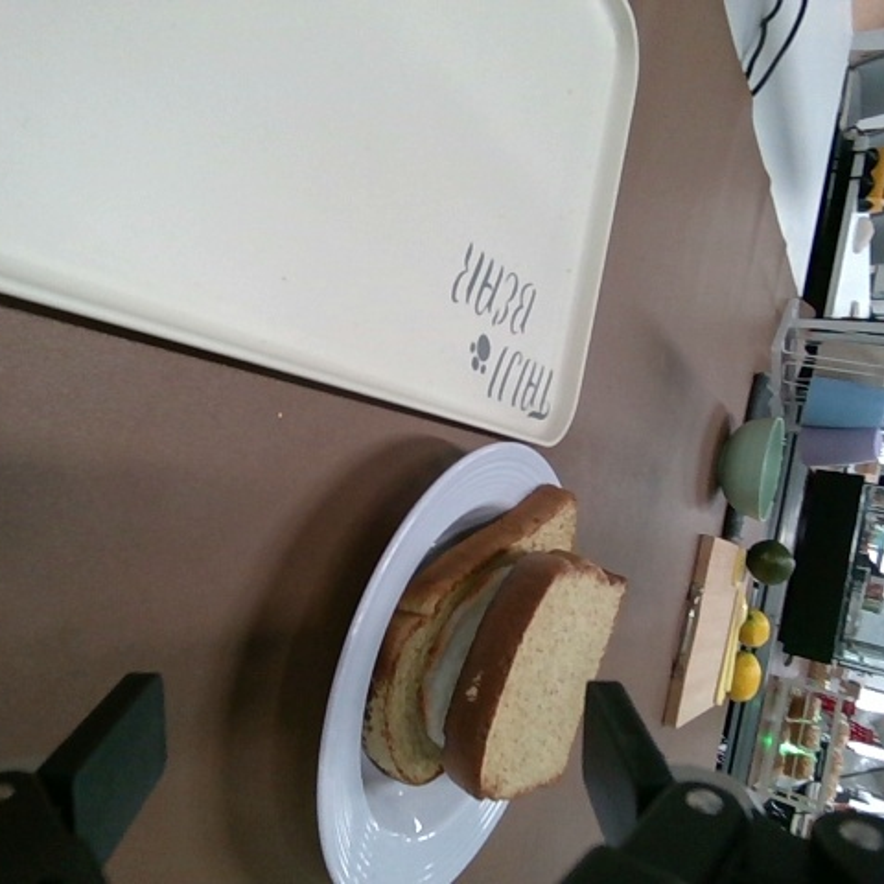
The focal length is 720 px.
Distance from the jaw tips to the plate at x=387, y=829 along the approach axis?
Still 13.2 centimetres.
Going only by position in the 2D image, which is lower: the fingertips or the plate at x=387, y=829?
In the 2D image, the plate at x=387, y=829 appears lower than the fingertips.
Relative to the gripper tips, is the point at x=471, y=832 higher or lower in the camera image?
The point at x=471, y=832 is lower in the camera image.
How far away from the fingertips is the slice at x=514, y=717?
My estimate: 14.0 centimetres.
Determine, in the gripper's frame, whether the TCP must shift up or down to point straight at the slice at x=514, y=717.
Go down.
